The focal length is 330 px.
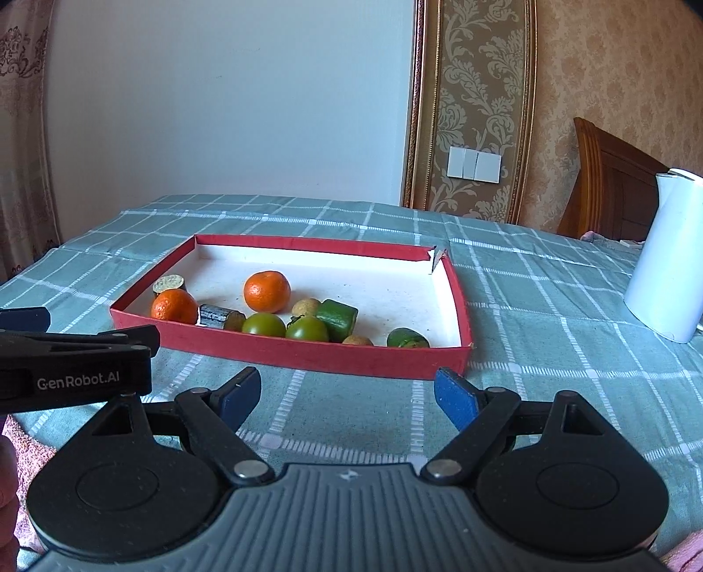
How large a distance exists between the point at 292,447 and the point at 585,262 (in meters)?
0.593

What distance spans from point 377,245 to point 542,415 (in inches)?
12.61

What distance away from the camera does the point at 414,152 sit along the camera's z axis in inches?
31.46

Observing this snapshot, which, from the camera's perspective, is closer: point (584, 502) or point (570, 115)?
point (584, 502)

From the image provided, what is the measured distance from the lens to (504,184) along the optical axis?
87.0 cm

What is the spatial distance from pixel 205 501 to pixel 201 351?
0.220 m

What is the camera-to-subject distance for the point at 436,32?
0.640 m

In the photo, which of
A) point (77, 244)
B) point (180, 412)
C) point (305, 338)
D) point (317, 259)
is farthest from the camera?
point (77, 244)

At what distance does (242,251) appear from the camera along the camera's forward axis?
0.394 m

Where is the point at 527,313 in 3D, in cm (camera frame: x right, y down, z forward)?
(20.2, 2.2, 33.0)

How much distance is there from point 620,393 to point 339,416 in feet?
0.846

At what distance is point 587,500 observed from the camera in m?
0.039

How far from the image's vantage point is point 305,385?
0.757 feet

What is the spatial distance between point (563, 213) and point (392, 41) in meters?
0.820

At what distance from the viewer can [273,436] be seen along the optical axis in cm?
18.8

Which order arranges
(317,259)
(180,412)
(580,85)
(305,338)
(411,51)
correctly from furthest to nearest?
(580,85) → (411,51) → (317,259) → (305,338) → (180,412)

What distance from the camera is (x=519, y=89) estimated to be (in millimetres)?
731

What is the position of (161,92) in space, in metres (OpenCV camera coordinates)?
(-0.546, -0.589, 0.714)

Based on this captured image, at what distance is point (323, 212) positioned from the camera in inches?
24.12

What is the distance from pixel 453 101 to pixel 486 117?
0.360 feet

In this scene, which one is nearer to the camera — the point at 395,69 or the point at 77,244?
the point at 77,244

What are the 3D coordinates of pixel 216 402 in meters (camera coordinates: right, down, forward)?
(-0.039, 0.033, 0.089)

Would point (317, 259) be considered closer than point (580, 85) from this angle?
Yes
